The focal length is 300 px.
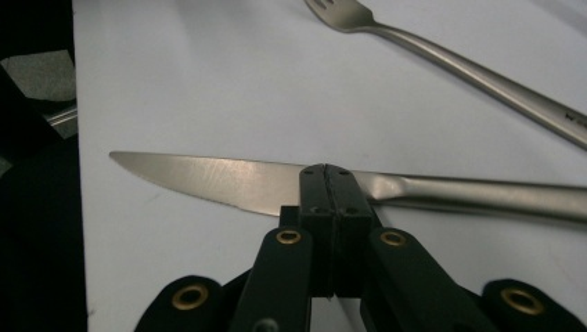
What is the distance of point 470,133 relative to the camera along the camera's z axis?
11.9 cm

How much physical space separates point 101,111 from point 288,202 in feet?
0.41

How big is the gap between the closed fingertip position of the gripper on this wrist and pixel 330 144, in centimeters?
2.2

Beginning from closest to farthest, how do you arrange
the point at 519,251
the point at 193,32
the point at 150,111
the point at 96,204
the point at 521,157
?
the point at 519,251 < the point at 521,157 < the point at 96,204 < the point at 150,111 < the point at 193,32

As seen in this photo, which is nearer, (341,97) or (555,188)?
(555,188)

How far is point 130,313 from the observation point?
10.6cm

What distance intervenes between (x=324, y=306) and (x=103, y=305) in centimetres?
8.3

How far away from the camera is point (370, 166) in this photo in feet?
0.39

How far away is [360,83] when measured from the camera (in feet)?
0.46

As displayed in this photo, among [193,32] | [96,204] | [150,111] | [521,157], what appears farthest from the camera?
[193,32]

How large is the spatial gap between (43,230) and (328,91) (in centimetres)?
20.9

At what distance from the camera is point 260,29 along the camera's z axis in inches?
6.75

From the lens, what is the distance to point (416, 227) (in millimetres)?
90

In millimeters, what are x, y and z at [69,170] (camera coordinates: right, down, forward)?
(-170, 4, 228)

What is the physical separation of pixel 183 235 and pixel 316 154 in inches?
2.44

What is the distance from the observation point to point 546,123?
0.11 meters

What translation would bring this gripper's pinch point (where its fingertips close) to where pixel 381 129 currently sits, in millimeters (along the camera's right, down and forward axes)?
(28, -22, 14)

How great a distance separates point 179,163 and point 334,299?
87 mm

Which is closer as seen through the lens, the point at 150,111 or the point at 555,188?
the point at 555,188

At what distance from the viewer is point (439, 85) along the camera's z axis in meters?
0.13

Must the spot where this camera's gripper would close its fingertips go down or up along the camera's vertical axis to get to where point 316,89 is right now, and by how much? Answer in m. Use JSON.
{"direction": "up", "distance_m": 0.043}

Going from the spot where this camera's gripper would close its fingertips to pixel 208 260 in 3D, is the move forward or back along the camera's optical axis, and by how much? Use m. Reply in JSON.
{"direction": "back", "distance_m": 0.017}

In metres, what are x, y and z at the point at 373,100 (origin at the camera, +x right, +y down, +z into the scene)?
(0.036, -0.029, 0.135)

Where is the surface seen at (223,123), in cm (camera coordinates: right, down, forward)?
(-3.3, -2.0, 14.2)

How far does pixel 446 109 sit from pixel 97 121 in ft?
0.56

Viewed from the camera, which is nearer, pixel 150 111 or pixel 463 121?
pixel 463 121

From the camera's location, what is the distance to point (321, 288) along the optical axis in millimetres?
75
